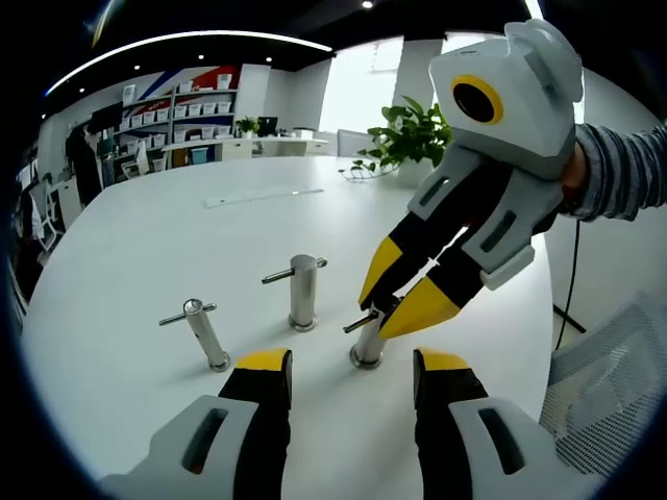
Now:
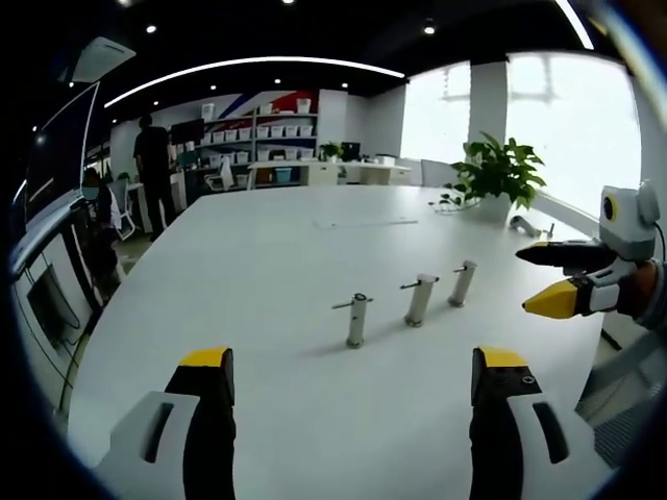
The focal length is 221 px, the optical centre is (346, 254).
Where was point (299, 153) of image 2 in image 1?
[216, 131]
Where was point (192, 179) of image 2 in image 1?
[109, 170]
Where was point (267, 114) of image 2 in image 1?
[186, 92]
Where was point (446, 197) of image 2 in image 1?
[359, 163]
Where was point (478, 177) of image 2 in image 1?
[397, 142]
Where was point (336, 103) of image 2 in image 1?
[257, 78]
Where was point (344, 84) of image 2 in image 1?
[268, 58]
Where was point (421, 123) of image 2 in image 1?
[343, 96]
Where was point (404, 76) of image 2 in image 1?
[332, 50]
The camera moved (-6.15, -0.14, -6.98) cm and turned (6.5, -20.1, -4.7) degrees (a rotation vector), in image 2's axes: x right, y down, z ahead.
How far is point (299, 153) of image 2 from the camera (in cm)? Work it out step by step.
Same point in image 1: (216, 131)
Lens distortion: too large to triangulate
Estimated depth ~ 483.0 cm
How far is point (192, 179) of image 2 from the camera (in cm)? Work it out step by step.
Same point in image 1: (109, 170)
Lens distortion: too large to triangulate
Estimated depth ~ 314.4 cm
